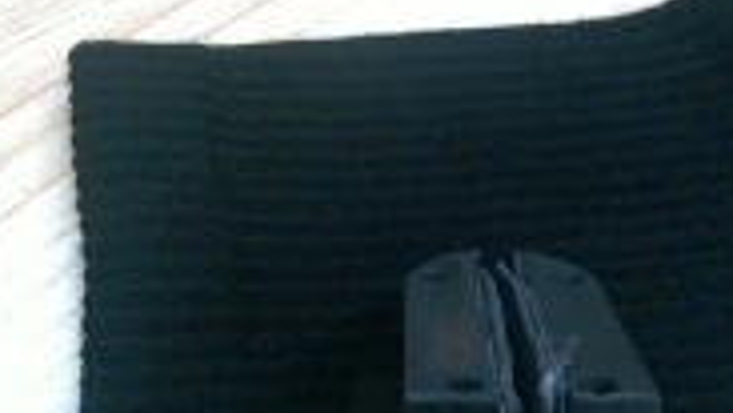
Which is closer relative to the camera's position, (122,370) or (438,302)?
(438,302)

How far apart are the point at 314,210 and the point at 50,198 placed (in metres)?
0.038

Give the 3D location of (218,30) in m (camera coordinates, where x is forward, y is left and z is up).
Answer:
(0.144, 0.023, 0.028)

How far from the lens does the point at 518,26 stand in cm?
14.3

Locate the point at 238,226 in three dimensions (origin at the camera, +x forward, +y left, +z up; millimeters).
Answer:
(121, 17, -3)

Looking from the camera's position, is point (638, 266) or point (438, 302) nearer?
point (438, 302)

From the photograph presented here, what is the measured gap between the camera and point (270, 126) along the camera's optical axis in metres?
0.130

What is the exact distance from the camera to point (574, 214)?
12.3 centimetres

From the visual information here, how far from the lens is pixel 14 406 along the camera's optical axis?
11.1 centimetres

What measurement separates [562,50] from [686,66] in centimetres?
2.0

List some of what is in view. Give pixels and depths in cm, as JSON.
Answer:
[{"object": "ribbed sock", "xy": [686, 222], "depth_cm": 12.2}]

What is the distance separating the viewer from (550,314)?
0.085 meters

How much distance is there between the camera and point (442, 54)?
0.139 m

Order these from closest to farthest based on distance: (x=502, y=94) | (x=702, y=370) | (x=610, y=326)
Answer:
1. (x=610, y=326)
2. (x=702, y=370)
3. (x=502, y=94)

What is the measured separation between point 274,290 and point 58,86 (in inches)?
1.97

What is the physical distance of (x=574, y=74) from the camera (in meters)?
0.137

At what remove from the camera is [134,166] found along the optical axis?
126 mm

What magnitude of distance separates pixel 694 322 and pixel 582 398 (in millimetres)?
50
